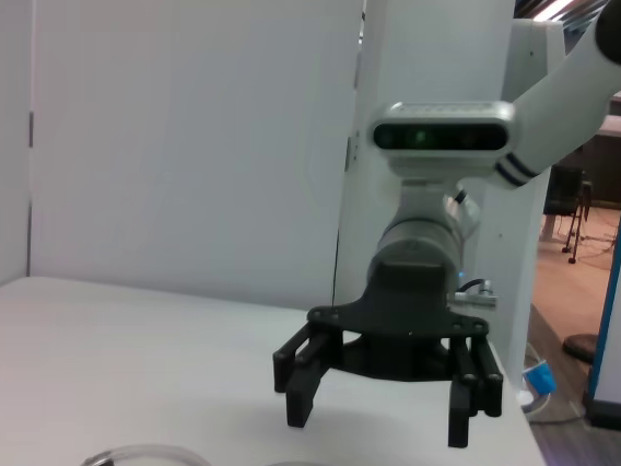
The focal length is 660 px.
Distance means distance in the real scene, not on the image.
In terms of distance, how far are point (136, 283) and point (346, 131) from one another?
337mm

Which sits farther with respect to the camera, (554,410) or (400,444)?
(554,410)

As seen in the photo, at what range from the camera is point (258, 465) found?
18.57 inches

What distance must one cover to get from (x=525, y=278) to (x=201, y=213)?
0.98m

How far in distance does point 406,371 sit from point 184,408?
0.23 meters

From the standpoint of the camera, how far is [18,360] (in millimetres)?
608

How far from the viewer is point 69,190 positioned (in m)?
0.86

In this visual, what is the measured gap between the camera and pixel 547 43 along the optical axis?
5.323 ft

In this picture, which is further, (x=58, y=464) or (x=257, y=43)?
(x=257, y=43)

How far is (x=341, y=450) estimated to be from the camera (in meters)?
0.50

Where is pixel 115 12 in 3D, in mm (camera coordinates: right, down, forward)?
(-235, -266, 810)

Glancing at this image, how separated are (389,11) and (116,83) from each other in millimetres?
349

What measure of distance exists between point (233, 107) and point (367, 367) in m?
0.51

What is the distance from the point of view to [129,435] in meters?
0.49

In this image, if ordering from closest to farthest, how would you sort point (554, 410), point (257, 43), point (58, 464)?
point (58, 464) < point (257, 43) < point (554, 410)

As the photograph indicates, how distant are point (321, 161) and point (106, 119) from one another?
0.898 ft

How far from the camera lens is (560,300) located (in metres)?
3.73

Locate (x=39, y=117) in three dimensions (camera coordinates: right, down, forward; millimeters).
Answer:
(-338, -144, 840)

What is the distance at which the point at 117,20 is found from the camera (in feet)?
2.66

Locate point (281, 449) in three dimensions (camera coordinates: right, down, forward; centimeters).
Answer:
(-2.1, 16.0, 49.7)

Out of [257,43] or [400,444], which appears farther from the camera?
[257,43]

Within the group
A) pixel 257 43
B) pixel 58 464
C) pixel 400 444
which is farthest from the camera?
pixel 257 43

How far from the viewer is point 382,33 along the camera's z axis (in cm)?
82.7
